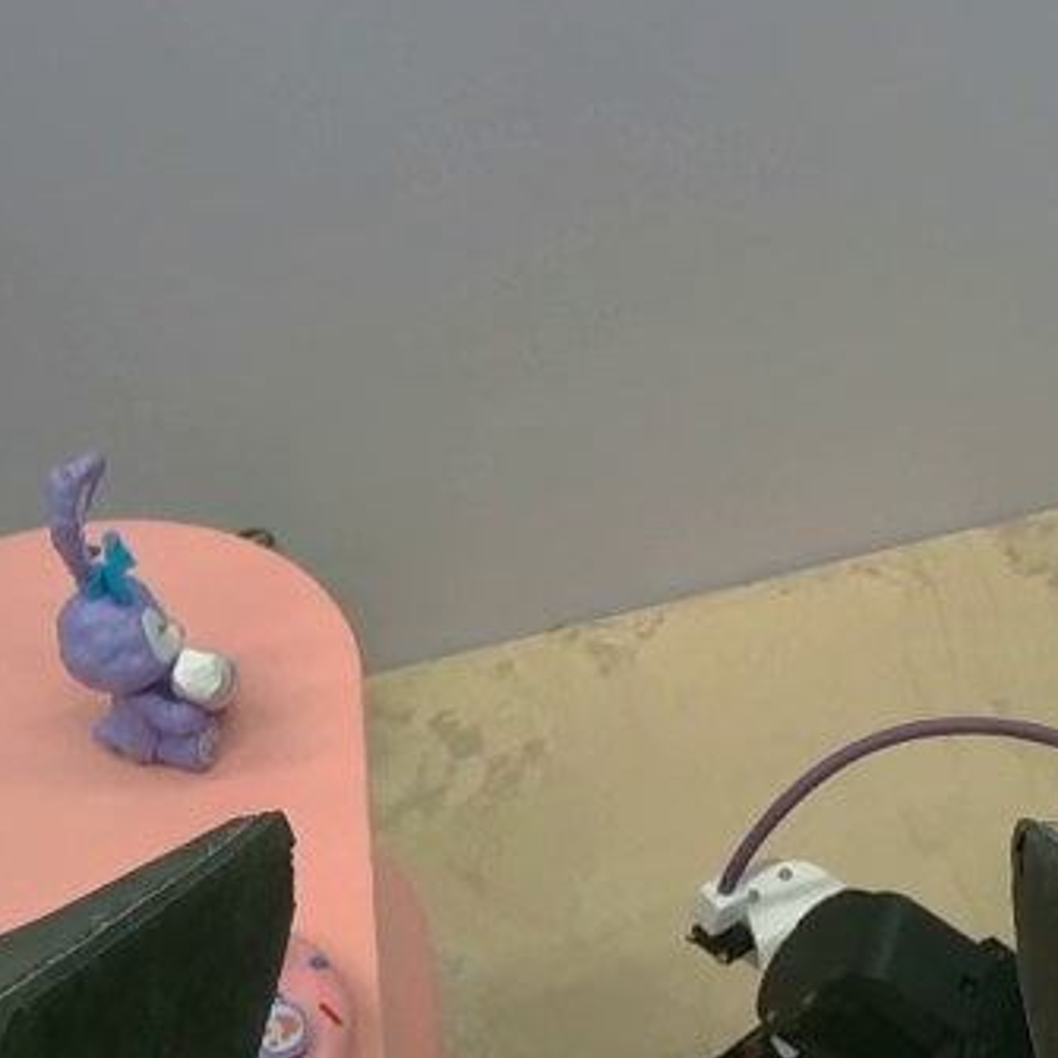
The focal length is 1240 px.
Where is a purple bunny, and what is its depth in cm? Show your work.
Position in the image: (121, 645)
Edges: (48, 518), (207, 768)
Size in the image = √((207 − 48)² + (768 − 518)²) = 296 px
Physical size ≈ 8.3 cm
Distance = focal length × physical size ÷ size in the image = 1240 × 8.3 ÷ 296 = 34.8 cm
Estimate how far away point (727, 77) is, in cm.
67.7
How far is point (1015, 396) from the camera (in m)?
0.93
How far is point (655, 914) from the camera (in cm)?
74.7
